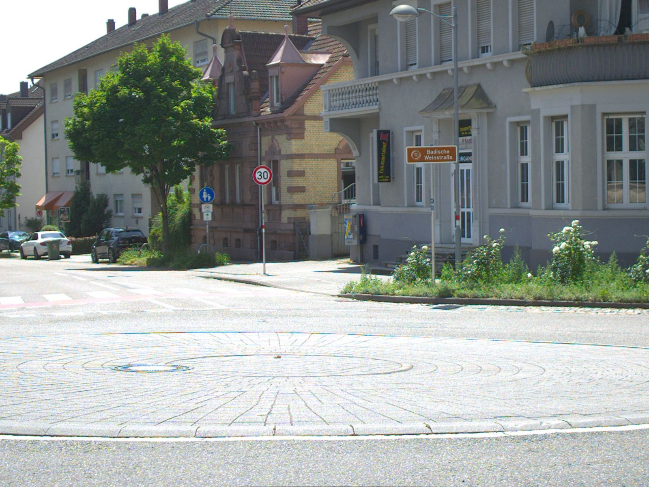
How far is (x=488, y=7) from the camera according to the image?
123 ft

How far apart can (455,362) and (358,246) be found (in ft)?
118

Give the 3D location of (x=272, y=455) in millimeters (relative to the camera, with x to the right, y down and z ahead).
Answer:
(-302, 1232, 8149)

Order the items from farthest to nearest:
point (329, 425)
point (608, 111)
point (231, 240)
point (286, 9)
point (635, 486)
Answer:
point (286, 9) → point (231, 240) → point (608, 111) → point (329, 425) → point (635, 486)

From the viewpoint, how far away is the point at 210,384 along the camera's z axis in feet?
38.7

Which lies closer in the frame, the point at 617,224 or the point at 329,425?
the point at 329,425

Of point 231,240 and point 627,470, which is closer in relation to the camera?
point 627,470

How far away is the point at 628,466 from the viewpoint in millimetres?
7991

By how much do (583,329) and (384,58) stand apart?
26608 millimetres

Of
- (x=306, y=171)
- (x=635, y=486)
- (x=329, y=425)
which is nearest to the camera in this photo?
(x=635, y=486)

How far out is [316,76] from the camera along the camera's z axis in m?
53.7

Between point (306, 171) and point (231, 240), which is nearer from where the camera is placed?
point (306, 171)

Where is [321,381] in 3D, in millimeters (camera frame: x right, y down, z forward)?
(-26, 1191, 12114)

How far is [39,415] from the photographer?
968cm

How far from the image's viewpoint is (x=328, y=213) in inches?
1948

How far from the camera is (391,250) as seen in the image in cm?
4253

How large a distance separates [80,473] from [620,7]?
27849 millimetres

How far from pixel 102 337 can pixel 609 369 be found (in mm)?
6535

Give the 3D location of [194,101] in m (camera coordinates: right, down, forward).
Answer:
(-5.12, -5.53, 54.48)

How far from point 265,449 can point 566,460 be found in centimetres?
177

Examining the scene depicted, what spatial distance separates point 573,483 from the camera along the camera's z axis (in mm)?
7439

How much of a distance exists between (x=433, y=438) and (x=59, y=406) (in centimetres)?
311

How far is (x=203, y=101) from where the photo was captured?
54.7 meters
